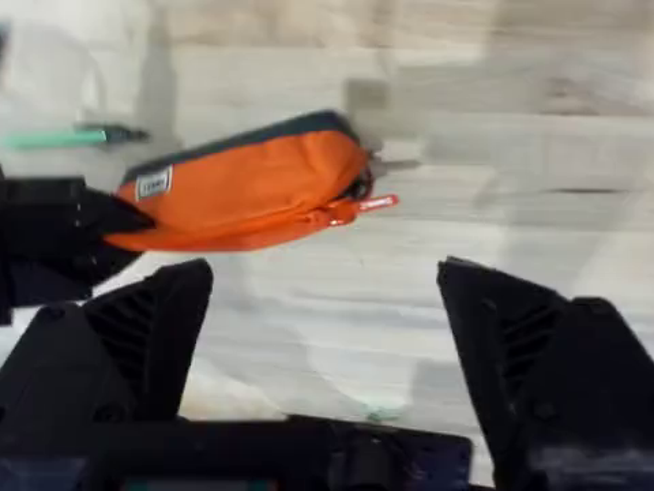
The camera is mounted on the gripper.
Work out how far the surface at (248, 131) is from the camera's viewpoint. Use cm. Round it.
Estimated at 42 cm.
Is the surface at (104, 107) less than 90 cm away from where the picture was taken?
yes
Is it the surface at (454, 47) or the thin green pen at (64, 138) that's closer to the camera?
Should be the surface at (454, 47).
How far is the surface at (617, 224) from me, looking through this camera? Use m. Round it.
The camera is 0.39 m from the surface at (617, 224).
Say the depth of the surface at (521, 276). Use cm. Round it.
43 cm.
